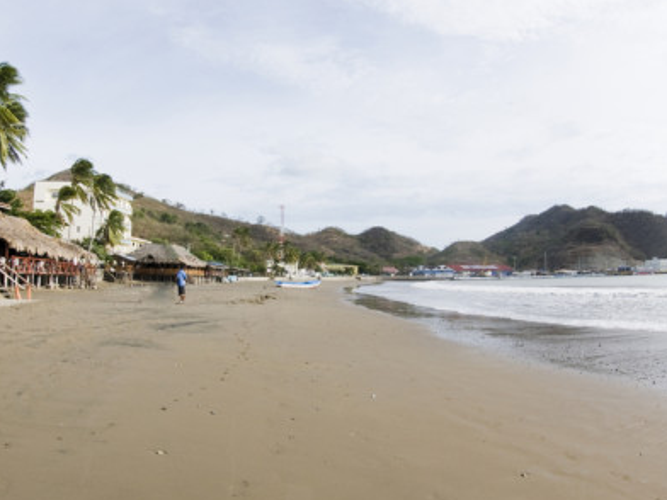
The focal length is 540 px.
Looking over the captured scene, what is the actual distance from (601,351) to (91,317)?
36.0 ft

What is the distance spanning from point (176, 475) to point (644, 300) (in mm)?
32400

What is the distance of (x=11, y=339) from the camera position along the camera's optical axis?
782cm

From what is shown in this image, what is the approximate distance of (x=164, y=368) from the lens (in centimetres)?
673

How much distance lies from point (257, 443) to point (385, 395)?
8.21 feet

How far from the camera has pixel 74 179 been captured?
1627 inches

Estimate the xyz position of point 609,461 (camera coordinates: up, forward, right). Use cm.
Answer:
(-166, 468, 214)

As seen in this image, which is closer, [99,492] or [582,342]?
[99,492]

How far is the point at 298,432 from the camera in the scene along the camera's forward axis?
15.2ft

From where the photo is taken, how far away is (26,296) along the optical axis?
19.7 m

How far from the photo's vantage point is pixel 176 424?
14.6 ft

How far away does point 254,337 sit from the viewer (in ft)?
36.5

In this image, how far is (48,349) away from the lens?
23.6 ft

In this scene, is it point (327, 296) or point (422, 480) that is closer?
point (422, 480)

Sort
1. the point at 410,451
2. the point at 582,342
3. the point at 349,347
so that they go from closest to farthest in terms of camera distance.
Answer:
the point at 410,451 → the point at 349,347 → the point at 582,342

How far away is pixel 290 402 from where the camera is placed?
566 centimetres

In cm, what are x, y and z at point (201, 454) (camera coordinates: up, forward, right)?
(-145, 384, -95)

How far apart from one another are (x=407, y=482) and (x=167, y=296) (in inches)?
922

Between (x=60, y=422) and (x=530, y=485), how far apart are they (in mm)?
3475

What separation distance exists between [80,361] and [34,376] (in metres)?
1.09

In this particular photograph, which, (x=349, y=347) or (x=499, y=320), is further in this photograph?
(x=499, y=320)

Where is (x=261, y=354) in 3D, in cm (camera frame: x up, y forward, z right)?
(-168, 877, -120)

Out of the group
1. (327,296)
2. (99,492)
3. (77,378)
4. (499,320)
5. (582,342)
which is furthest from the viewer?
(327,296)
